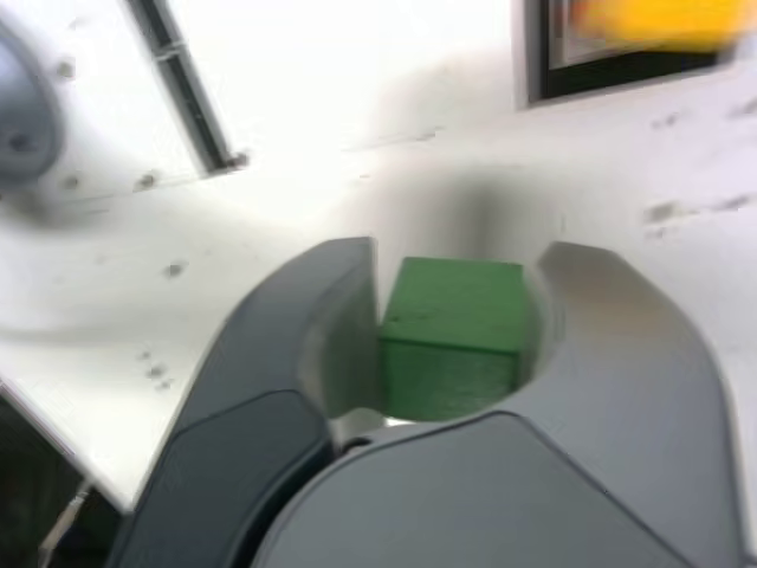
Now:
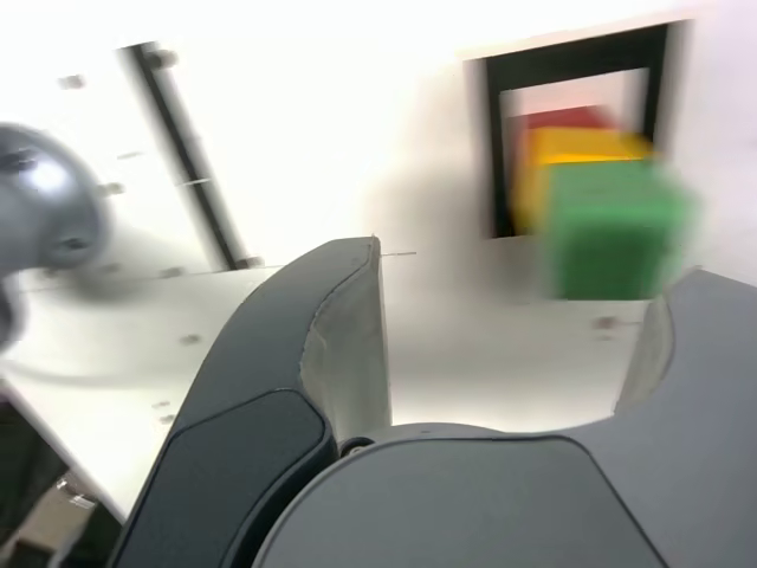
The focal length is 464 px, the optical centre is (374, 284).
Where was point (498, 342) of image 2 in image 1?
[537, 248]
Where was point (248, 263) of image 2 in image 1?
[238, 163]
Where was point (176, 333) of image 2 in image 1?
[156, 264]
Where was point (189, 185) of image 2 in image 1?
[163, 59]
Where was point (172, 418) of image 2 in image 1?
[155, 375]
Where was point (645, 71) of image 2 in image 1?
out of view
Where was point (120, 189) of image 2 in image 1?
[74, 69]
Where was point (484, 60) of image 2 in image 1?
out of view
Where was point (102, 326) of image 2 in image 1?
[65, 261]
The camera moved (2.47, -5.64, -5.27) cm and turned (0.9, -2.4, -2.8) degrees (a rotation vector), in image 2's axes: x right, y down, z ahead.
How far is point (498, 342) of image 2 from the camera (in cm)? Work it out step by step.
Match in image 1: (537, 248)
Lens distortion: small
Without the rotation = (537, 248) rotated by (-0.9, 2.4, 2.8) degrees = (560, 263)
Shift in y = 263 - 342 = -79 px
Pixels from centre = 263 - 284 = -21 px
Depth = (focal length × move down - pixels from centre × move ahead) / shift = (464 × (-5.64) - (-21) × (-5.27)) / (-79) = (-2616.96 - 110.67) / (-79) = -2727.63 / (-79) = 34.5 cm
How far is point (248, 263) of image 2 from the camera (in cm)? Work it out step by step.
Match in image 1: (238, 163)
Lens distortion: small
Without the rotation = (238, 163) rotated by (-0.9, 2.4, 2.8) degrees = (265, 166)
Shift in y = 166 - 263 = -97 px
Pixels from centre = 166 - 284 = -118 px
Depth = (focal length × move down - pixels from centre × move ahead) / shift = (464 × (-5.64) - (-118) × (-5.27)) / (-97) = (-2616.96 - 621.86) / (-97) = -3238.82 / (-97) = 33.4 cm
